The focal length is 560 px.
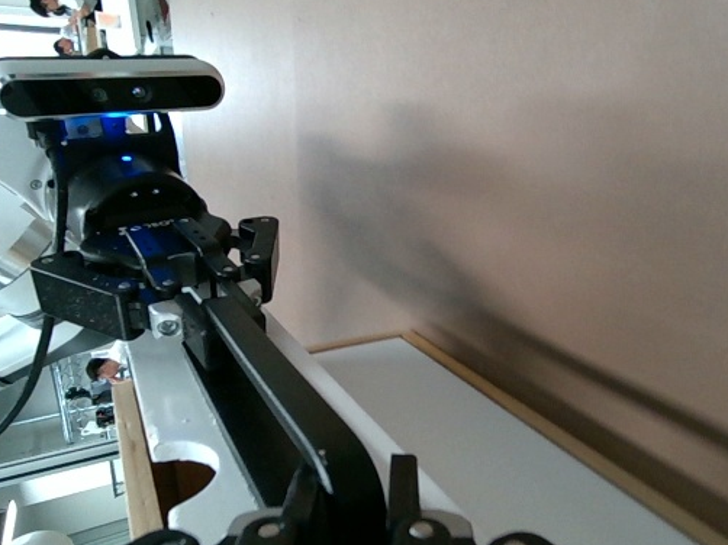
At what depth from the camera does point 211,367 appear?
0.744 feet

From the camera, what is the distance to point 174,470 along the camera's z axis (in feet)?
0.872

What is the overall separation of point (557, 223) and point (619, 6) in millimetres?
99

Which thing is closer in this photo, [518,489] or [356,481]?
[356,481]

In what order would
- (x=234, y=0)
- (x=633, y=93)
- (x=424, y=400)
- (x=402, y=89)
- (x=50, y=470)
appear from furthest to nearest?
(x=50, y=470), (x=234, y=0), (x=402, y=89), (x=424, y=400), (x=633, y=93)

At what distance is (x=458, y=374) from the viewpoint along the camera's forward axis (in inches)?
13.93

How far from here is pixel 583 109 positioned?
0.820ft

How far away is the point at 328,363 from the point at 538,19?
9.36 inches

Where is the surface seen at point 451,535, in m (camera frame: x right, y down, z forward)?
(0.020, 0.060, 0.126)

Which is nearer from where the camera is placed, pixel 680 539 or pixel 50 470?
pixel 680 539

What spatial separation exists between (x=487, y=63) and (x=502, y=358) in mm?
169

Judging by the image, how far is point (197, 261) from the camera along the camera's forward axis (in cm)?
26.4

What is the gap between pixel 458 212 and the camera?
1.148 ft

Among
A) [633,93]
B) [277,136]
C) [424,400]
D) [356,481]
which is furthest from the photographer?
[277,136]

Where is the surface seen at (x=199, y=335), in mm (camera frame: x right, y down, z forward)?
(-65, 25, 226)

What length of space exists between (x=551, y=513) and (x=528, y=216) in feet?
0.482

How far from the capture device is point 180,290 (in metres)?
0.255

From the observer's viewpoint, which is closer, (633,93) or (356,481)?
(356,481)

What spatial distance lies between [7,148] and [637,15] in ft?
1.160

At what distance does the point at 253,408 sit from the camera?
0.664 feet

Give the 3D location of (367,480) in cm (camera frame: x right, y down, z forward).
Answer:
(0.1, 4.9, 13.2)

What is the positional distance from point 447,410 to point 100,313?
0.182 meters

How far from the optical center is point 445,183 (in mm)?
360
